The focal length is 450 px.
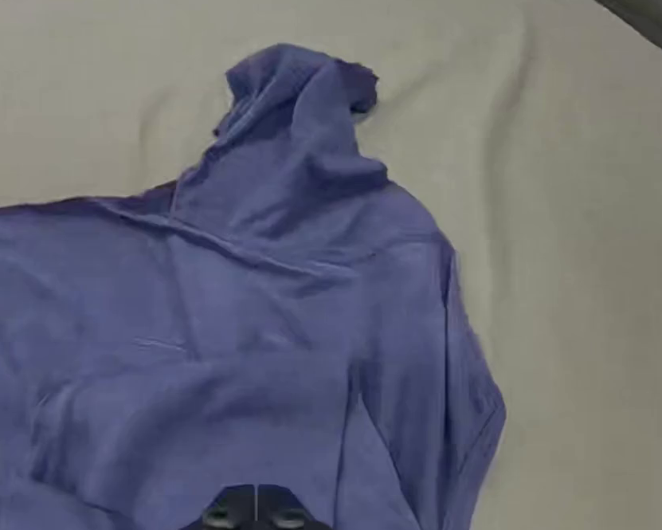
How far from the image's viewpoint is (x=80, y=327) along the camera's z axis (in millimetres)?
227

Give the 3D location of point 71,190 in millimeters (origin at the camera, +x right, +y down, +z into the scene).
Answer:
(-196, -60, 305)

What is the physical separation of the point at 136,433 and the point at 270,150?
204 millimetres

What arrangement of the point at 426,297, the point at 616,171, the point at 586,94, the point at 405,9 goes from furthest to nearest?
the point at 405,9
the point at 586,94
the point at 616,171
the point at 426,297

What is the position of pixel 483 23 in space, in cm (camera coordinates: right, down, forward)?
(20.3, -30.4, 51.1)

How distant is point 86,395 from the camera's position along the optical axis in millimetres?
197

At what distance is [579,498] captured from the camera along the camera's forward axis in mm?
176

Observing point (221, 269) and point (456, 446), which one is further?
point (221, 269)

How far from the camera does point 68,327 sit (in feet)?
0.747

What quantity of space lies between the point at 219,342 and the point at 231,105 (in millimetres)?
208

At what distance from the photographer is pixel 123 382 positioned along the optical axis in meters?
0.201

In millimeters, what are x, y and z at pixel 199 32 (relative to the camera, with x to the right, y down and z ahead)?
(-150, -286, 490)

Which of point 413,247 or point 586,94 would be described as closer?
point 413,247

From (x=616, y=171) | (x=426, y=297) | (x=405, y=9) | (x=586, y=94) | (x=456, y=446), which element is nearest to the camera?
(x=456, y=446)

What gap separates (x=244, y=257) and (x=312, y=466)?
124mm

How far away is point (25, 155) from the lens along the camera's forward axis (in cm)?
34.1

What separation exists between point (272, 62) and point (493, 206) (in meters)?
0.189

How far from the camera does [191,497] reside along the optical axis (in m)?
0.175

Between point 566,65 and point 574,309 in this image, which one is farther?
point 566,65

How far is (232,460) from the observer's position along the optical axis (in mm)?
187

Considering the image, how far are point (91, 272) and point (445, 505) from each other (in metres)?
0.234

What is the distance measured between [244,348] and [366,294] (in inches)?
2.76

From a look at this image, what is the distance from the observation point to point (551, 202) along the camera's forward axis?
29.7 centimetres
